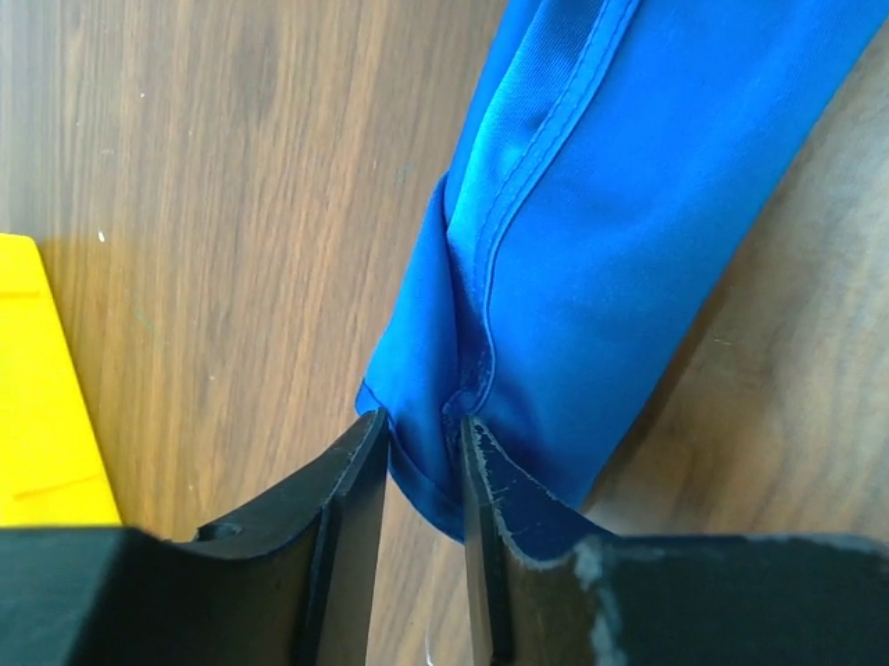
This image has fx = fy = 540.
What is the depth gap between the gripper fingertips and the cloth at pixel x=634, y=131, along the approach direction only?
around 3.6 cm
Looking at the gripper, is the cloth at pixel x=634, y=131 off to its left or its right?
right
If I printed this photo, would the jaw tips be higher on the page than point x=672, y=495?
yes
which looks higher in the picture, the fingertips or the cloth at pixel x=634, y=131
the cloth at pixel x=634, y=131
